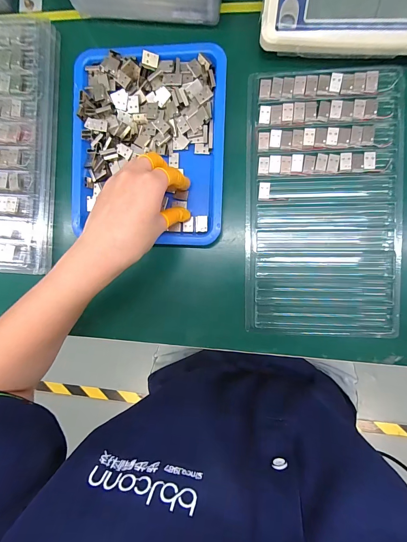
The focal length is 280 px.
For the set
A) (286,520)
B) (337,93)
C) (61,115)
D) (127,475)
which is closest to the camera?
(286,520)

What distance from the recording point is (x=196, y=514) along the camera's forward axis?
0.17 meters

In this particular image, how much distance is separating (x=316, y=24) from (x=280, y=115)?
83 millimetres

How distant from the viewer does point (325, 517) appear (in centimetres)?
17.2

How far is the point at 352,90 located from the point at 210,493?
392mm

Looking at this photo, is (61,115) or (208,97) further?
(61,115)

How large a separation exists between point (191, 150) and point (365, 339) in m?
0.29

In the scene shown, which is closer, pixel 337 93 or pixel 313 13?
pixel 313 13

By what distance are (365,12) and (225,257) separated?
0.27 meters

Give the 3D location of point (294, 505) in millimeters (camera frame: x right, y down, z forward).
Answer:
(54, 140, 168)

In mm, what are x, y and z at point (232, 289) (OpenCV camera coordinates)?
(34, 22, 337)

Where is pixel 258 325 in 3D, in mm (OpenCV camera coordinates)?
(64, 63, 326)

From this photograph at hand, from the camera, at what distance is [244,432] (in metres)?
0.23

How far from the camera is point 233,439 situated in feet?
0.72

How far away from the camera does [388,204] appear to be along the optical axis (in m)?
0.31

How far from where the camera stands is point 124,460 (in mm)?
208

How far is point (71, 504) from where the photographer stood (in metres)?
0.17

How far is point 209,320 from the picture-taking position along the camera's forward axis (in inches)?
13.38

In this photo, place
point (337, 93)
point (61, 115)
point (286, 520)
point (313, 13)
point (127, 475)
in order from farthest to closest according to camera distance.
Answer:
1. point (61, 115)
2. point (337, 93)
3. point (313, 13)
4. point (127, 475)
5. point (286, 520)

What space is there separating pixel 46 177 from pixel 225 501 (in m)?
0.37

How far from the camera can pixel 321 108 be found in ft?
1.01

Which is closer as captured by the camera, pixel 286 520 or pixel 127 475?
pixel 286 520

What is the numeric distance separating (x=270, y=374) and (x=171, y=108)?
1.139ft
